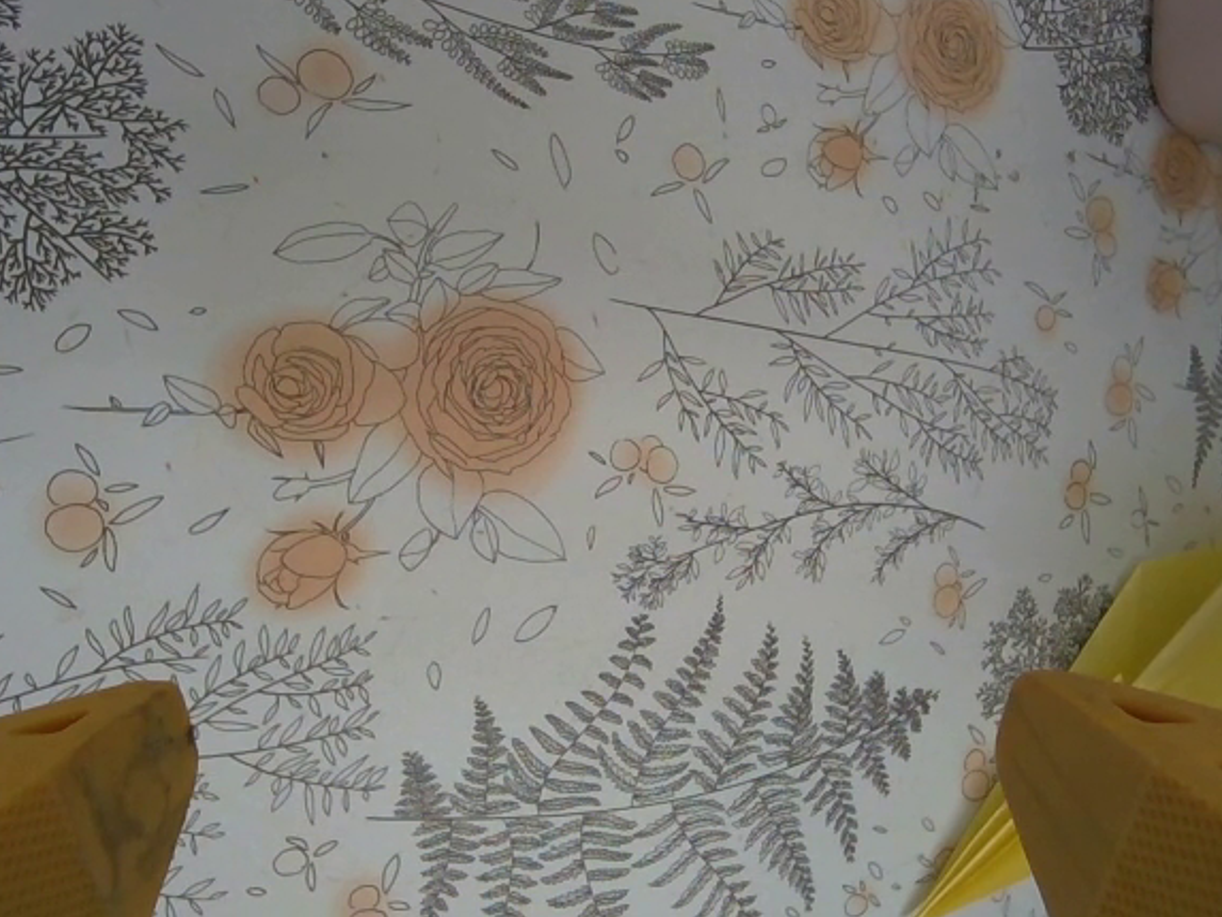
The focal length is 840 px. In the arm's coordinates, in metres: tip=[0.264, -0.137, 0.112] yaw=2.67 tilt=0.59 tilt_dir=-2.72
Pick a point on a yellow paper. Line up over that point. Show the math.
Yellow paper: at (1148, 636)
Going straight down, the gripper lands at: (416, 566)
Offset right in the image ≈ 0.243 m
Offset up in the image ≈ -0.045 m
Image right, in the arm's axes = (cos(yaw), sin(yaw)) = (cos(2.67), sin(2.67)) = (-0.891, 0.454)
Image up, in the arm's axes = (-sin(yaw), cos(yaw)) = (-0.454, -0.891)
Move = offset right · image right + offset up · image up = 0.243 · (-0.891, 0.454) + (-0.045) · (-0.454, -0.891) = (-0.196, 0.150) m
New position = tip + move = (0.264, -0.137) + (-0.196, 0.150) = (0.068, 0.013) m
Distance to move = √((-0.196)² + 0.150²) = 0.247 m
Lined up before the move (within 0.02 m)? 0.247 ≥ 0.02, so no
